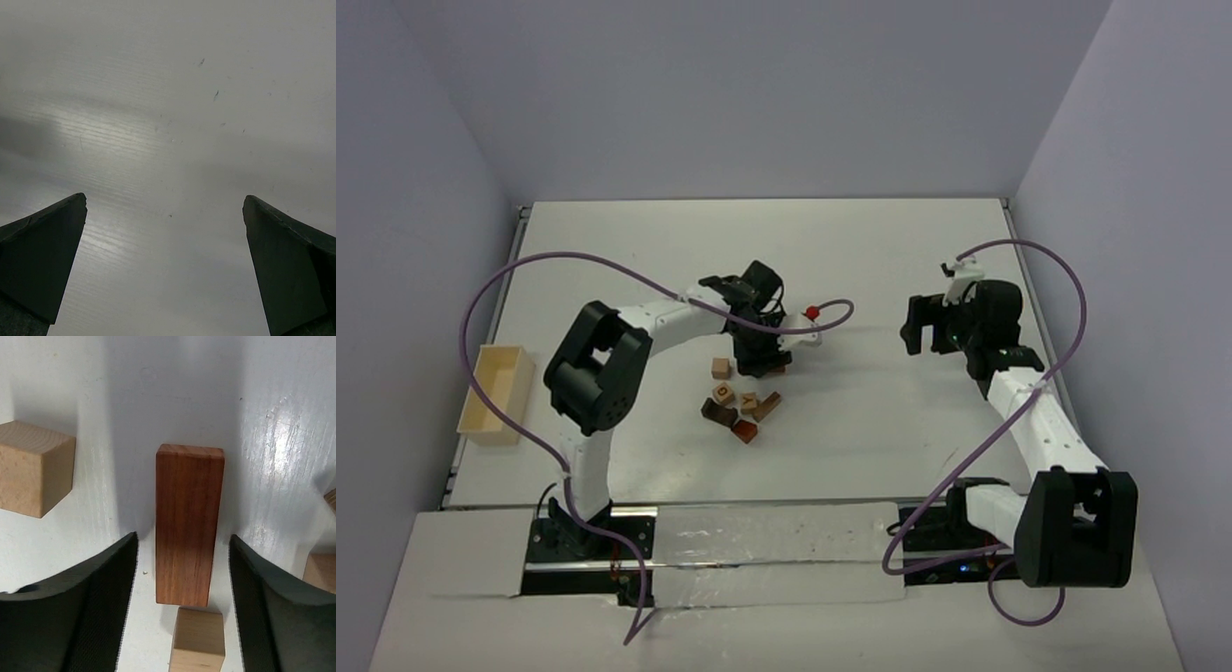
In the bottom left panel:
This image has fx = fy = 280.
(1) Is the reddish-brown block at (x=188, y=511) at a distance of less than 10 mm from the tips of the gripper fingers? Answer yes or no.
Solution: no
